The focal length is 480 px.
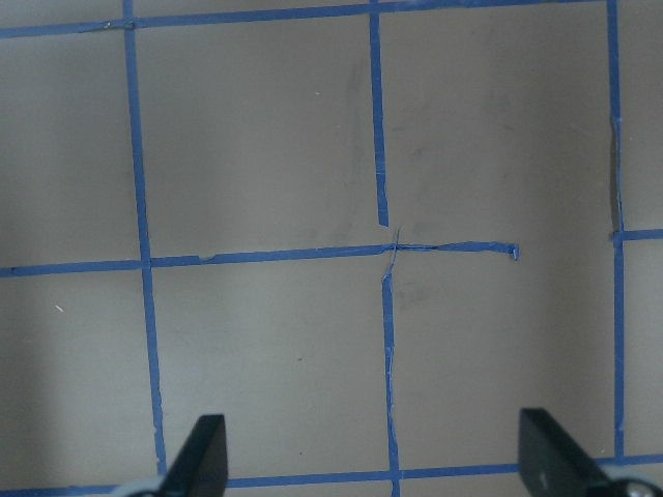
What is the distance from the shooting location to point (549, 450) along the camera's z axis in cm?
12.4

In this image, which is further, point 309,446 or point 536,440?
point 309,446

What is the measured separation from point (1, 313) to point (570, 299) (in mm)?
584

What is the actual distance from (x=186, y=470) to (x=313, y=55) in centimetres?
43.4

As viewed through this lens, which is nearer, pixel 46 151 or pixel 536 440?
pixel 536 440

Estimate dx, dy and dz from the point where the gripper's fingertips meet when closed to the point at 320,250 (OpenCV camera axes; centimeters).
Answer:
(-2.5, -5.8, 32.7)

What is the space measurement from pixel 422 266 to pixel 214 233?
21.2cm

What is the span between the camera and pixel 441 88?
0.474 m

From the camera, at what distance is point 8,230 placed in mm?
487

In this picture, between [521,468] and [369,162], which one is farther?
[369,162]

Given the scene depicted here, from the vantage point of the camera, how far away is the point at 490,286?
48.9cm

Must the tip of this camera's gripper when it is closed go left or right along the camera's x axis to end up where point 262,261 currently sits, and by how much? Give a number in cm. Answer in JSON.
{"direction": "left", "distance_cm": 8.3}

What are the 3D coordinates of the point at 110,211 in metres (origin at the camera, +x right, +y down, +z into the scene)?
(-0.225, -0.039, 0.485)

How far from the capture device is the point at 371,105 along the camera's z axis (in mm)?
476

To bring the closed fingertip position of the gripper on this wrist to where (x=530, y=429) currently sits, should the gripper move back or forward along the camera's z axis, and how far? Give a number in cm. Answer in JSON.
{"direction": "back", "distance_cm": 2.5}

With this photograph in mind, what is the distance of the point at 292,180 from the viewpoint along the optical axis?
482 mm

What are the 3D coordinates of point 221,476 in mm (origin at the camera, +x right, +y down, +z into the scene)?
(-32, 66, 140)

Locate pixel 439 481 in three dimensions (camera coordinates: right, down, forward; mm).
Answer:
(112, 244, 505)

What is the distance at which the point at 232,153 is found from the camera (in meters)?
0.480

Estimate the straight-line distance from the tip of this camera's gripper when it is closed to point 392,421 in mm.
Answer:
364

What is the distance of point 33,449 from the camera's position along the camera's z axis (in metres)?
0.505

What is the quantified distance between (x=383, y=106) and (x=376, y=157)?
0.051 m

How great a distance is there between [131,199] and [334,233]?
0.207 metres

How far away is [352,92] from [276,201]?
0.432 feet

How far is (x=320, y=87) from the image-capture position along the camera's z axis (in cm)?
47.5
